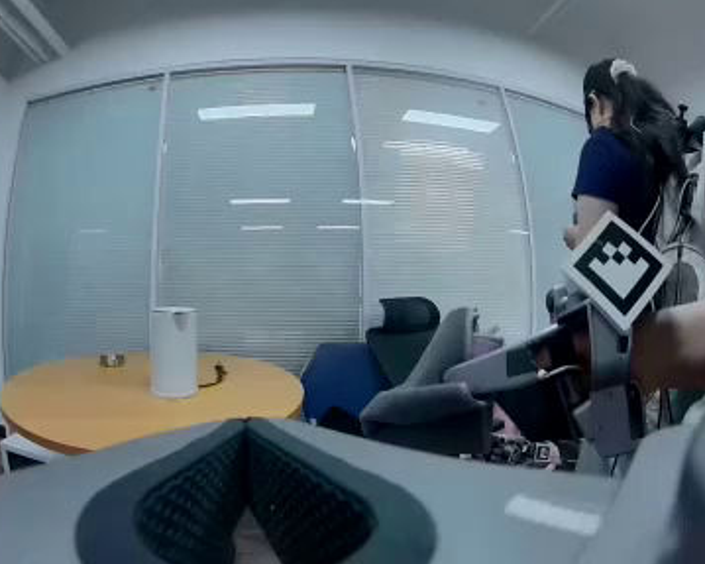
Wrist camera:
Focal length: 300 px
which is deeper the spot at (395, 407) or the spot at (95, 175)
The spot at (95, 175).
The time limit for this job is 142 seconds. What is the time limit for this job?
142 seconds
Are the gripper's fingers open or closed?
Closed, tips together
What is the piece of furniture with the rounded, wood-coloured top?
A table
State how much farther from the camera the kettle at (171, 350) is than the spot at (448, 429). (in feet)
1.4 ft.
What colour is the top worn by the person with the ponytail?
The person's top is dark blue.
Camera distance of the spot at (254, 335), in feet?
4.6 ft.
